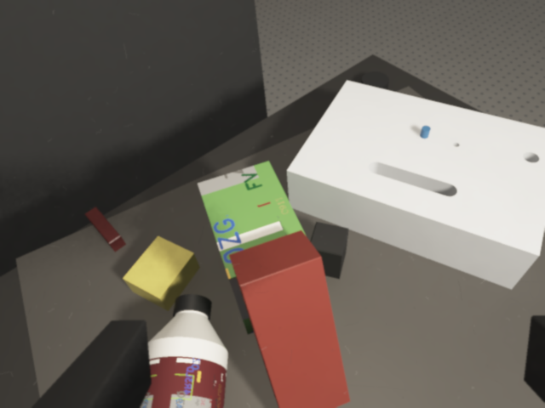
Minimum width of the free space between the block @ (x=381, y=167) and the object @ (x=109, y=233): 17 cm
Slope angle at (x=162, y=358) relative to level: 15 deg
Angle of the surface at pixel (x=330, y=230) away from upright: 90 deg
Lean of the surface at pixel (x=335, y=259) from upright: 0 deg
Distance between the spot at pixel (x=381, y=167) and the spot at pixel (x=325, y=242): 10 cm
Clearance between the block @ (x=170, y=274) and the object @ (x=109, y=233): 4 cm
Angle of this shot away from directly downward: 38 deg
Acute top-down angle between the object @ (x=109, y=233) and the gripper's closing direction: 47 deg
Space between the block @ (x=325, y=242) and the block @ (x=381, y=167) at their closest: 3 cm
